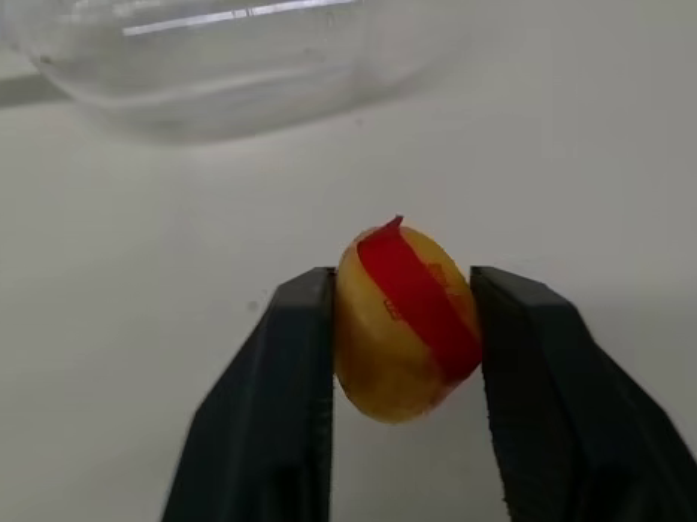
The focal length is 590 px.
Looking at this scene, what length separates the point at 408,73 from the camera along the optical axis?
0.626ft

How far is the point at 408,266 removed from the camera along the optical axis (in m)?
0.086

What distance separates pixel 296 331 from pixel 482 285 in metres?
0.031

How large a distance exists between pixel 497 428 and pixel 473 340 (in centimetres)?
1.2

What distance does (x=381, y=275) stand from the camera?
85mm

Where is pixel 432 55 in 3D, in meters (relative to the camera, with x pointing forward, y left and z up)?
(0.195, -0.028, 0.070)

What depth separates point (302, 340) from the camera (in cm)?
7.1

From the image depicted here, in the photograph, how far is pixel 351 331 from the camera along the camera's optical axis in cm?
8.5

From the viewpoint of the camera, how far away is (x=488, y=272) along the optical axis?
92mm

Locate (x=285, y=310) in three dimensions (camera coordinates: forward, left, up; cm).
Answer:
(7.5, 0.8, -0.6)

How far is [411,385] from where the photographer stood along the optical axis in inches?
3.33

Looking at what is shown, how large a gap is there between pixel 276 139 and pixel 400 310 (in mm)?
106

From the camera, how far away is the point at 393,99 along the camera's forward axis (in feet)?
0.607

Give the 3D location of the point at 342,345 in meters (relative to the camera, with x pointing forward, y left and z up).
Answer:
(0.087, 0.001, -0.012)

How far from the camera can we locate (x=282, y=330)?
2.84 inches
